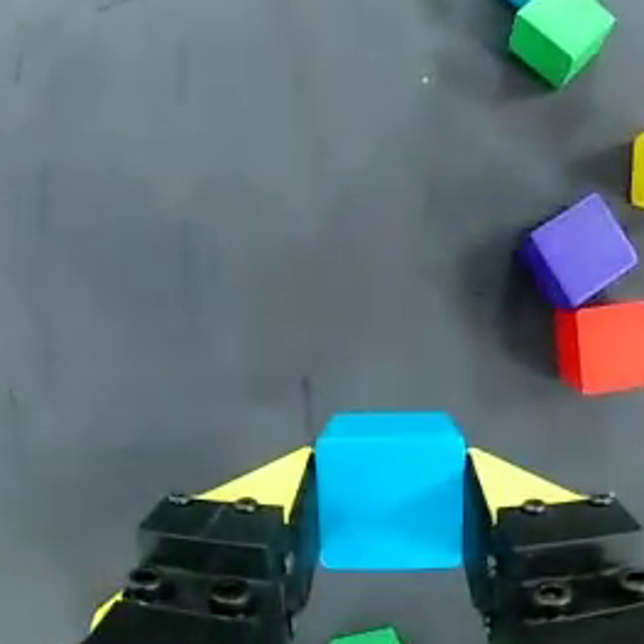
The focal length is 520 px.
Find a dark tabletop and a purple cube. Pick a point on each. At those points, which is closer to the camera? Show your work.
Dark tabletop: pixel (197, 226), depth ≈ 21.1 cm
Purple cube: pixel (579, 250), depth ≈ 16.9 cm
Depths: 16.9 < 21.1
Closer: purple cube
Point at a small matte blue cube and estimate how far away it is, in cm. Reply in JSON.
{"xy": [393, 515], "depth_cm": 9.6}
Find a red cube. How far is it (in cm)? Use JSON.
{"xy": [606, 346], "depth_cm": 16.5}
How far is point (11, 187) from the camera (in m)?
0.222
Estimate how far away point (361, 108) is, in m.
0.212
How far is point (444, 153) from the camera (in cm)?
20.8
